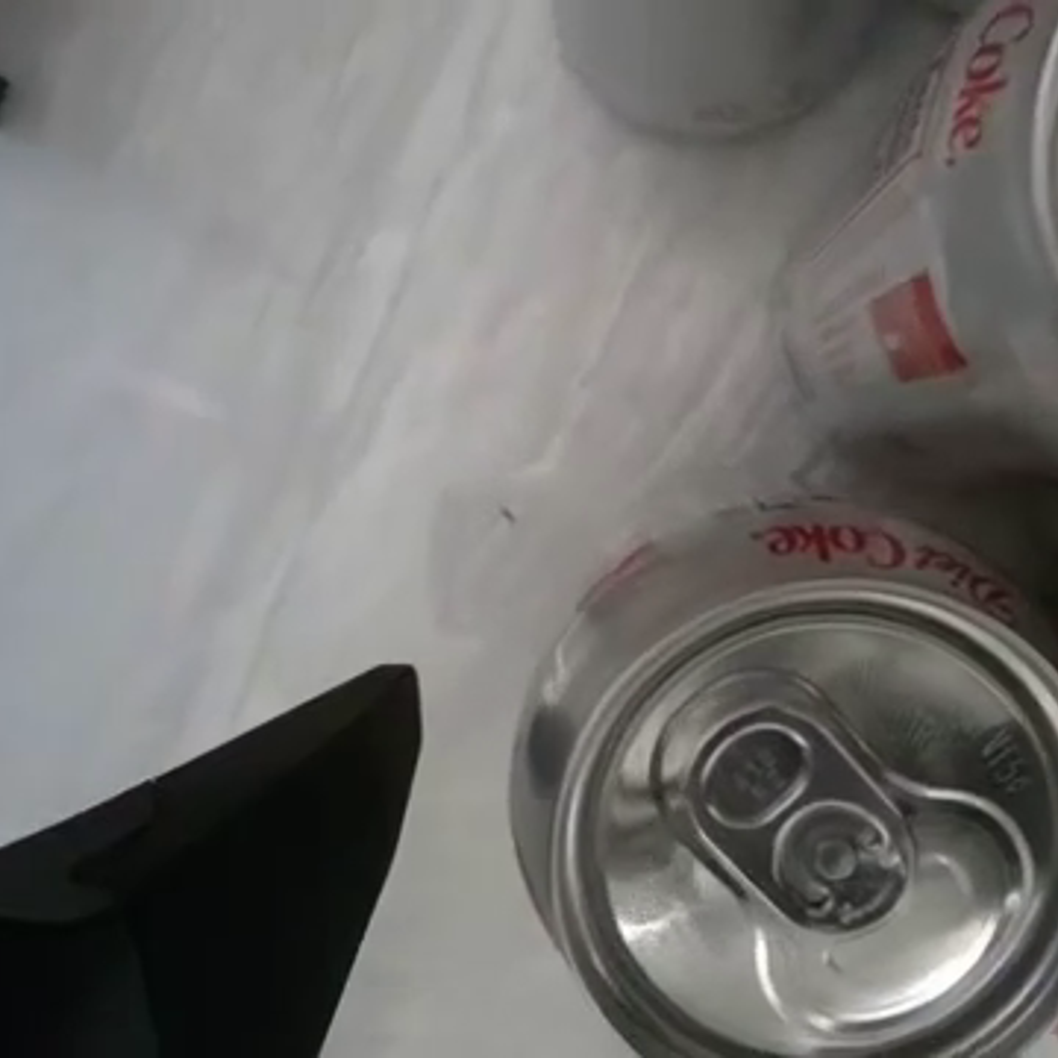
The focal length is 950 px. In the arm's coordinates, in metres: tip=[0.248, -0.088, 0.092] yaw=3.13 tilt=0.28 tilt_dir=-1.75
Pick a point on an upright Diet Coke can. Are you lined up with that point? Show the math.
Upright Diet Coke can: at (821, 818)
Going straight down, the gripper lands at: (742, 705)
Gap right in the image: about 0.004 m
Gap up in the image: about -0.004 m
Image right, in the arm's axes = (cos(yaw), sin(yaw)) = (cos(3.13), sin(3.13)) = (-1.000, 0.012)
Image up, in the arm's axes = (-sin(yaw), cos(yaw)) = (-0.012, -1.000)
Move = gap right * image right + gap up * image up = 0.004 * (-1.000, 0.012) + (-0.004) * (-0.012, -1.000) = (-0.004, 0.004) m
Goal = tip + move = (0.248, -0.088) + (-0.004, 0.004) = (0.244, -0.084) m
Distance to move = sqrt((-0.004)^2 + 0.004^2) = 0.006 m
Lined up (within 0.02 m)? 0.006 < 0.02, so yes
